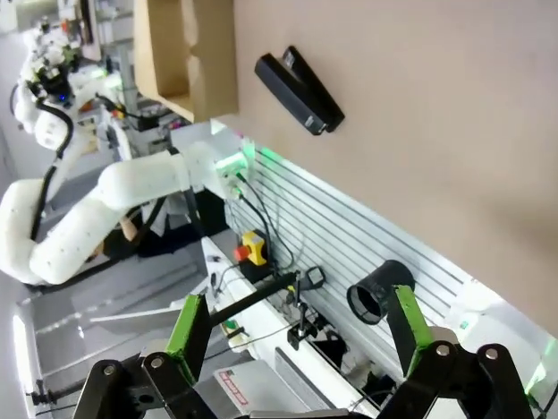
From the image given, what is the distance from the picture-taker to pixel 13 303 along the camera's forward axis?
8.426 feet

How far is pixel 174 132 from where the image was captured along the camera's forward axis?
2.53 metres

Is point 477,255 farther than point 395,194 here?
No

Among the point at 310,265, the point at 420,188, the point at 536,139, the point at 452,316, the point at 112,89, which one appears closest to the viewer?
the point at 536,139

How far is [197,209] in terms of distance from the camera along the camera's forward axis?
7.531 feet

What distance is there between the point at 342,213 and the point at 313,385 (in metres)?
0.51

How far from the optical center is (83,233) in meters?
0.67

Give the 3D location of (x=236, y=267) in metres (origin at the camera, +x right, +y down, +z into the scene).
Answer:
(-0.134, 0.181, 1.006)

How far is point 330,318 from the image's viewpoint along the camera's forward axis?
819 mm

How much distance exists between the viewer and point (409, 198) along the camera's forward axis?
0.33 meters

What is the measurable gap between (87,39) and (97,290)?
108.84 inches

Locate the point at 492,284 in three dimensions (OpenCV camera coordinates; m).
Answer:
(0.213, 0.074, 0.271)

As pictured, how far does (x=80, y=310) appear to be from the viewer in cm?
312.4

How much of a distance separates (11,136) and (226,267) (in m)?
5.06

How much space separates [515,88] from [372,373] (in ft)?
2.30

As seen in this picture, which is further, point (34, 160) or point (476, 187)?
point (34, 160)

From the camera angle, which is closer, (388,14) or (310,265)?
(388,14)

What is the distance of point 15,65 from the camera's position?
300.8 centimetres

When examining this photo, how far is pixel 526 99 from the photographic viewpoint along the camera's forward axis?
0.19 meters

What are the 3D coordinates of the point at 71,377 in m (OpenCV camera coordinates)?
(-2.085, 1.666, 2.470)

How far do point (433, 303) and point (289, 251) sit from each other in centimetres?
42.6

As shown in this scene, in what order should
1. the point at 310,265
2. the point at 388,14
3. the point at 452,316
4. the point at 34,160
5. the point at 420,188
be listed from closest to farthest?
the point at 388,14 → the point at 420,188 → the point at 452,316 → the point at 310,265 → the point at 34,160

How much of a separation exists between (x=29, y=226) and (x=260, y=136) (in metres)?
0.67
